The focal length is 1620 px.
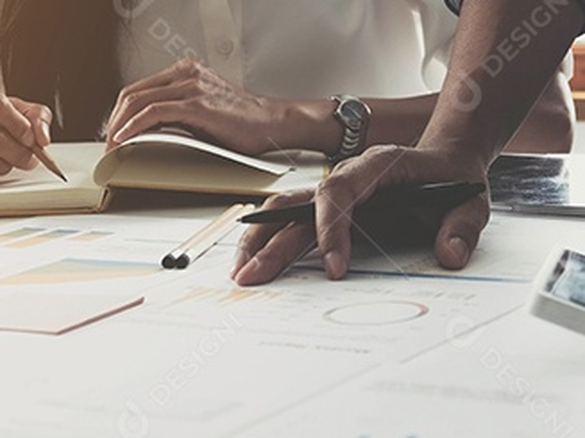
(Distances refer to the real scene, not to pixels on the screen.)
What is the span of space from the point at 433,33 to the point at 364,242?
775 millimetres

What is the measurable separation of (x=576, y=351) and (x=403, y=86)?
1141 millimetres

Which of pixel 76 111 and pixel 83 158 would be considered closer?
pixel 83 158

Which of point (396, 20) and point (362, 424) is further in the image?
point (396, 20)

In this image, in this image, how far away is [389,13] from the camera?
6.07 ft

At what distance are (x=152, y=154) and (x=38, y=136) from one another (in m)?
0.13

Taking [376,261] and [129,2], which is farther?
[129,2]

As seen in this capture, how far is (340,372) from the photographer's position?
732mm

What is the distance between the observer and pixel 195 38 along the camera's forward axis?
181 centimetres

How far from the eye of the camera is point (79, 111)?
177cm

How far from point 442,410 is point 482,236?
44cm

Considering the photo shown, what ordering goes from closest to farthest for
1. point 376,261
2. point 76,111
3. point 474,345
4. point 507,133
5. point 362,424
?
point 362,424, point 474,345, point 376,261, point 507,133, point 76,111

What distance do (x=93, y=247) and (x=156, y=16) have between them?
2.50 feet

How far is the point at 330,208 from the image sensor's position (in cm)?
101

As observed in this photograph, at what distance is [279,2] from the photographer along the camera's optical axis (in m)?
1.81

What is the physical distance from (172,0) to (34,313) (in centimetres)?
99

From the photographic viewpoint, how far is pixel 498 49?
1311mm

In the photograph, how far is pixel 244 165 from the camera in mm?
1309

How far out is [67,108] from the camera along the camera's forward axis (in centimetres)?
176

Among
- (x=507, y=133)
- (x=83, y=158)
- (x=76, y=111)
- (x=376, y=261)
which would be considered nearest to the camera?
(x=376, y=261)

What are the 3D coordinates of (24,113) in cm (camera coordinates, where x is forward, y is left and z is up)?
(137, 23, 9)

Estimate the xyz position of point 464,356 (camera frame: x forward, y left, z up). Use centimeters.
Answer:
(76, -8, -6)

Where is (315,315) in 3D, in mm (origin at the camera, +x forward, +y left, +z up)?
(872, -13, -52)
